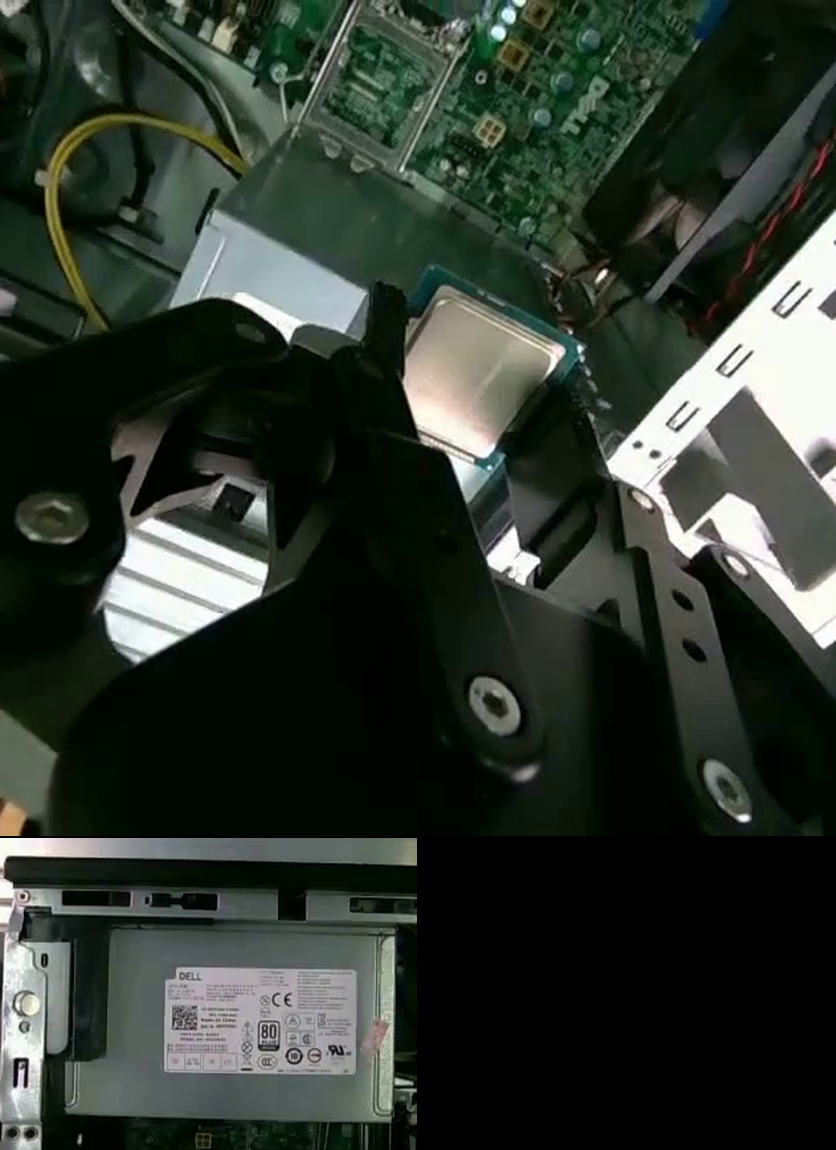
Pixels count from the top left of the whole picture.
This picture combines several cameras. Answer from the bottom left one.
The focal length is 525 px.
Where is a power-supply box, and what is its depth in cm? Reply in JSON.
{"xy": [231, 1016], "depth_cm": 21.2}
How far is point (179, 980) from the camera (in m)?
0.212
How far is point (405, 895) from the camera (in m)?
0.203
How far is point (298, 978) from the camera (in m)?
0.212
